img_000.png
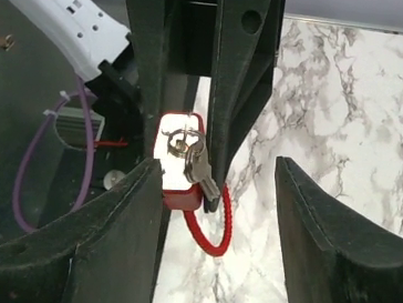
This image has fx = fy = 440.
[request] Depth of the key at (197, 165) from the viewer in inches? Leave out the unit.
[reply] 7
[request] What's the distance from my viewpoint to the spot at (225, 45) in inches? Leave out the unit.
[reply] 7
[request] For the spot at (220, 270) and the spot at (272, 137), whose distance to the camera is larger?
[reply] spot at (272, 137)
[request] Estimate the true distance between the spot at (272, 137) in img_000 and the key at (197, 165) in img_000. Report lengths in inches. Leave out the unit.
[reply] 17
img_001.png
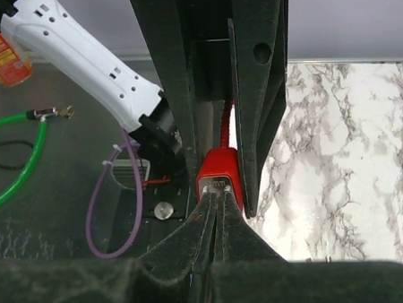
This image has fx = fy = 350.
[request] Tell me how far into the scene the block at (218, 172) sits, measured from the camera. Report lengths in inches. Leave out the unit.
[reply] 6
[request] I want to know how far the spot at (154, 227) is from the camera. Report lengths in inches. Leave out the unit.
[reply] 22
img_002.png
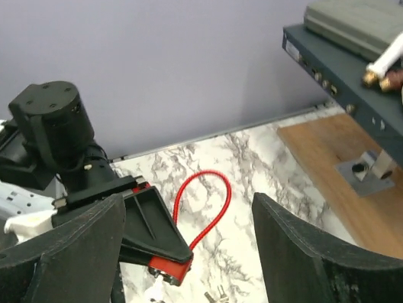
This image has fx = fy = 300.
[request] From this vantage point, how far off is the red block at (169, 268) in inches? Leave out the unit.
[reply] 10
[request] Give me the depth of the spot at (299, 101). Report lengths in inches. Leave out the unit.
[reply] 37
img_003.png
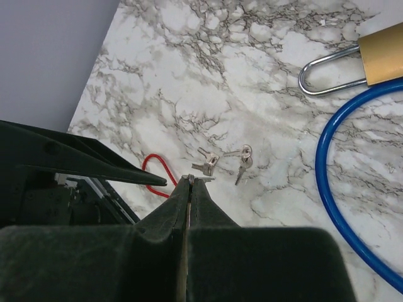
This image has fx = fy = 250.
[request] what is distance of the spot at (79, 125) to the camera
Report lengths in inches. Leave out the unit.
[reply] 24
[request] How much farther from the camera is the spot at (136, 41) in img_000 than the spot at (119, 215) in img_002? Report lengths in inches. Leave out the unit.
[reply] 2
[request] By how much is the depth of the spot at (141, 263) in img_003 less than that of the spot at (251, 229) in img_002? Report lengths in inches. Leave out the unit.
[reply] 23
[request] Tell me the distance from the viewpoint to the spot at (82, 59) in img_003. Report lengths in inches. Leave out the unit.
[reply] 24
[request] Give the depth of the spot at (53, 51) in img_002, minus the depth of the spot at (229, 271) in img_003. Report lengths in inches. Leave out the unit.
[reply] 23
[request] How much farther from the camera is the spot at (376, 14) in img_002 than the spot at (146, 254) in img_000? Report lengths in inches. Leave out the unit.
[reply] 15
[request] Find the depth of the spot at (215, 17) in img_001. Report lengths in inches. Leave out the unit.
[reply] 7
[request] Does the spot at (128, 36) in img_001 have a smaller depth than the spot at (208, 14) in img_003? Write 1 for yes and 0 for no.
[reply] 0
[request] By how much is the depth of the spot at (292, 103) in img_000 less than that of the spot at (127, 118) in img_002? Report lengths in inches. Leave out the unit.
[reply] 6
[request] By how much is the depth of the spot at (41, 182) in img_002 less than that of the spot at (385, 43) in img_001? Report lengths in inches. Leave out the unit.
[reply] 13
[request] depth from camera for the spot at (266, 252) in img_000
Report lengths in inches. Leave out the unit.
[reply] 21
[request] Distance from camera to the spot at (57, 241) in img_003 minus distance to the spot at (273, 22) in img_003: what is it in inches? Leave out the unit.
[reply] -12
